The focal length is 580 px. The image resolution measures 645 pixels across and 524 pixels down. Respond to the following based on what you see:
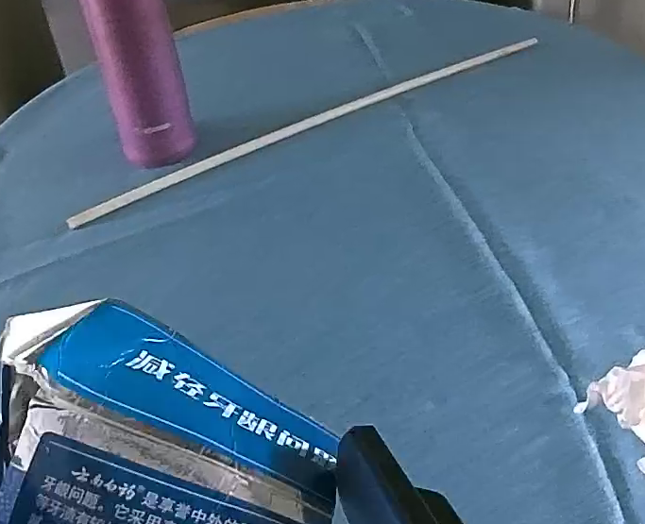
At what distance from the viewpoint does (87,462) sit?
4.21 inches

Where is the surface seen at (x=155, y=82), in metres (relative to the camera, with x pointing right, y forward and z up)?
(-0.126, 0.428, 0.142)

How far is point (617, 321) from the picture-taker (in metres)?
0.340

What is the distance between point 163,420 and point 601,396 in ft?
0.898

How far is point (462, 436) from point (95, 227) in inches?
11.64

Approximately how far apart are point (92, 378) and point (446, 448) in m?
0.214

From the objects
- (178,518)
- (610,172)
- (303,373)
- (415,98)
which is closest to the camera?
(178,518)

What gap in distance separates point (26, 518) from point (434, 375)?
24.7 centimetres

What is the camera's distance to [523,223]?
0.407 meters

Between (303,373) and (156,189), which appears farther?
(156,189)

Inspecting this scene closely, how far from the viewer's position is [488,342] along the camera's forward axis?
13.01 inches

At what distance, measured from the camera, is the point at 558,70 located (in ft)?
1.961

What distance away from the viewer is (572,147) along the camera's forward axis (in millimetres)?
482

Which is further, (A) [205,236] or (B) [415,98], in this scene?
(B) [415,98]

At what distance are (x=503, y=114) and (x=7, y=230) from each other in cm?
45.0

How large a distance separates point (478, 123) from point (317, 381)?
30.8 centimetres

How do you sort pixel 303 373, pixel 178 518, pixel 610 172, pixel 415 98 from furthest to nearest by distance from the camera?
pixel 415 98, pixel 610 172, pixel 303 373, pixel 178 518

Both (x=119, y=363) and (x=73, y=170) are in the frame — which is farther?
(x=73, y=170)

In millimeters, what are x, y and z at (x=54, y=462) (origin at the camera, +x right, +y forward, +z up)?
(-54, 106, -42)

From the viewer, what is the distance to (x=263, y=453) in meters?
0.117

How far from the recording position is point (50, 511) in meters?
0.102

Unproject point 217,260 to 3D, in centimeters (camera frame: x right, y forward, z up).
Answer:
(-6.9, 38.1, 0.1)

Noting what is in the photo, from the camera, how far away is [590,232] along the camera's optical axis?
40.0 cm
